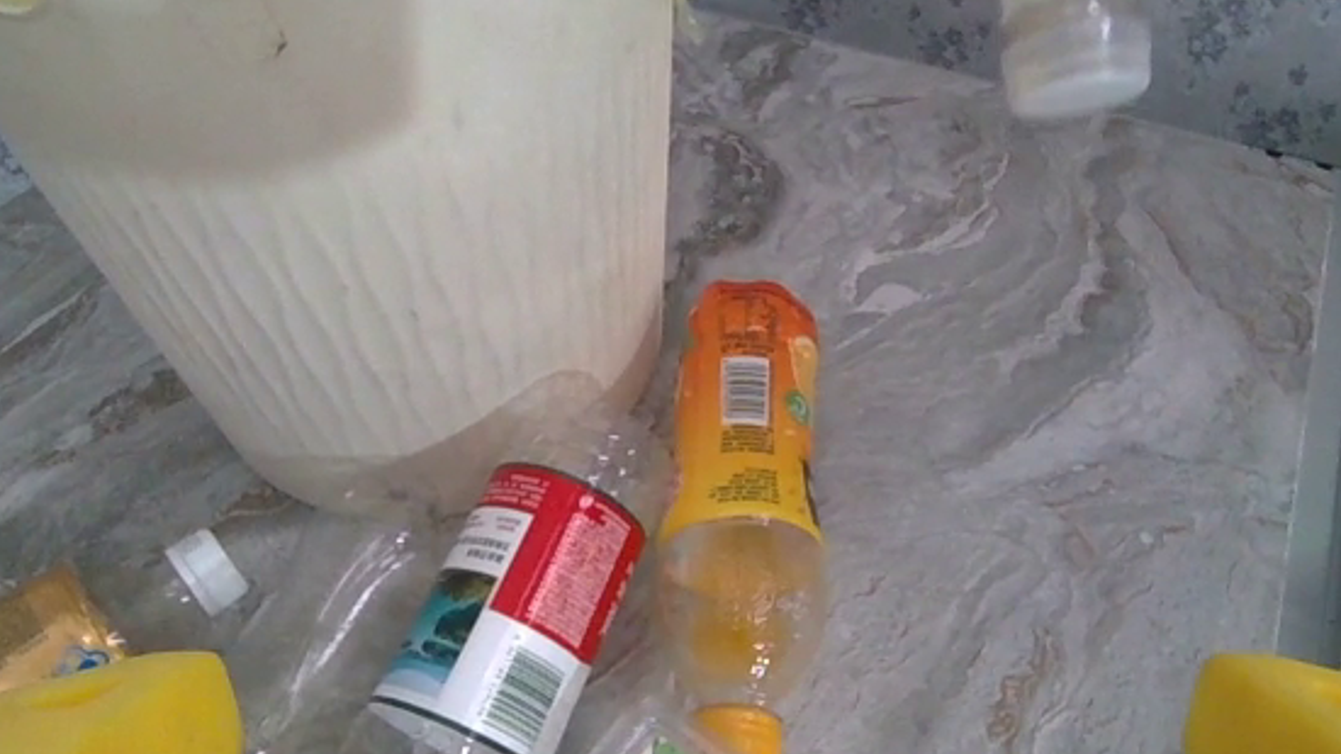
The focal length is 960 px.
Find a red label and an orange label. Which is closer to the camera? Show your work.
Red label: at (563, 584), depth ≈ 31.7 cm
Orange label: at (750, 358), depth ≈ 38.8 cm
Compare the depths: 31.7 < 38.8
Closer to the camera: red label
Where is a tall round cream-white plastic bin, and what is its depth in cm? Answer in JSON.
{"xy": [361, 166], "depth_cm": 26.4}
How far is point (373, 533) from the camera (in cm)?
37.8
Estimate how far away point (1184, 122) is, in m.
0.672
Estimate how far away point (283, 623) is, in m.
0.374
